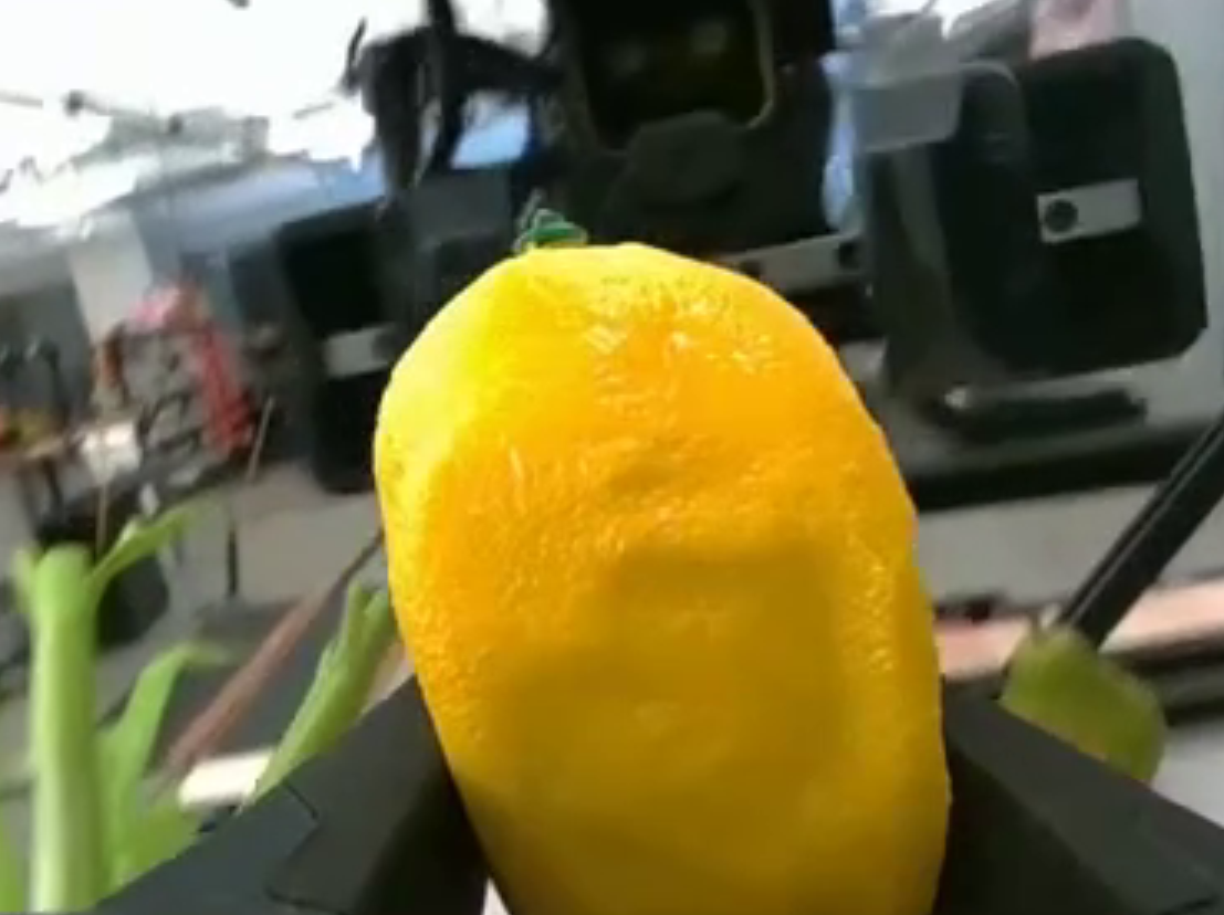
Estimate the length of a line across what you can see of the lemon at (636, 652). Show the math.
Actual size ~ 3.8 cm
Opposite edges: (423, 687), (927, 605)
Size in pixels = sqrt((927 - 423)**2 + (687 - 605)**2) = 511 px
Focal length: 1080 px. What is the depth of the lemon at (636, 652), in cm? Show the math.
Depth = focal length * actual size / size in pixels = 1080 * 3.8 / 511 = 8.0 cm
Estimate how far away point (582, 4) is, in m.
0.229
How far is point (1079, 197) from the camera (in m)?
0.202
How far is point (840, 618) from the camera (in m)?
0.076
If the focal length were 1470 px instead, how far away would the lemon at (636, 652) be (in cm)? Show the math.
Depth = focal length * actual size / size in pixels = 1470 * 3.8 / 511 = 10.9 cm
